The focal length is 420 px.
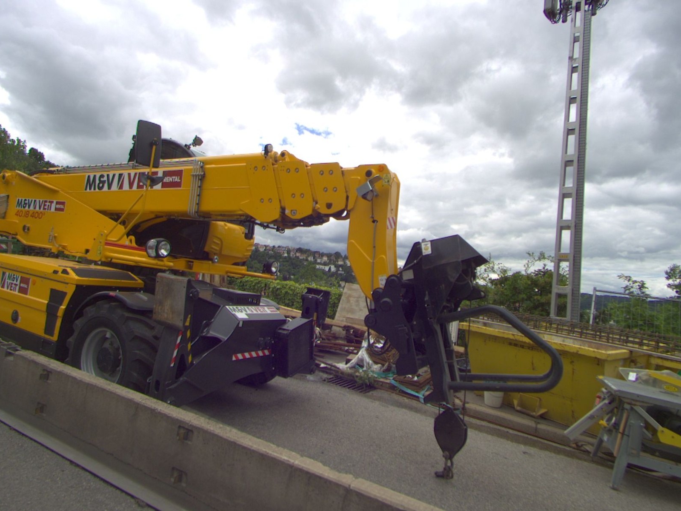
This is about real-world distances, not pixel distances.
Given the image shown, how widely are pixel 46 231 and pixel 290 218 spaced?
12.5 feet

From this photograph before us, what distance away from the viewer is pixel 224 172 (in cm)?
449

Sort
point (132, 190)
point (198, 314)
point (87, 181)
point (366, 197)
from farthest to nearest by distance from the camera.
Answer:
point (87, 181) > point (132, 190) > point (198, 314) > point (366, 197)

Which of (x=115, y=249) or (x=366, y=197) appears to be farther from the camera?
(x=115, y=249)

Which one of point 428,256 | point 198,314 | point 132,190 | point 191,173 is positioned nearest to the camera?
point 428,256

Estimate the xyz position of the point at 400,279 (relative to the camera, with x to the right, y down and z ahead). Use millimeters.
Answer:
(542, 210, 3815)

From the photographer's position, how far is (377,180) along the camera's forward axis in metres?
3.74

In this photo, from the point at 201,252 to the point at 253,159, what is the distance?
1424 mm

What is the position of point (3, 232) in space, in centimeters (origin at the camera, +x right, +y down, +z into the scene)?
(-475, -32, 574)

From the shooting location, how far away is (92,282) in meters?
4.02

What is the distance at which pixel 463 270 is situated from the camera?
3.20 metres

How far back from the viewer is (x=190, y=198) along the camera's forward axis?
461 centimetres

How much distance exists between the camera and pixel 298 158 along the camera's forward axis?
435 centimetres

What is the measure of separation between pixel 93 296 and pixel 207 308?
3.48ft

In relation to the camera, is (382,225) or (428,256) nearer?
(428,256)

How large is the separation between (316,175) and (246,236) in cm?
202

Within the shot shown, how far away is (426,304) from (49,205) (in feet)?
17.5

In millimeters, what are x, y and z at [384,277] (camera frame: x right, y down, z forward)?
(377, 181, 3638)

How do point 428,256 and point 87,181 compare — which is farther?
point 87,181

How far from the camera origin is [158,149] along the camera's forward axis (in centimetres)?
377

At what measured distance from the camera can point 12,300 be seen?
4336 mm

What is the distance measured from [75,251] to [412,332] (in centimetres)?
458

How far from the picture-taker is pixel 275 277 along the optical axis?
549 centimetres
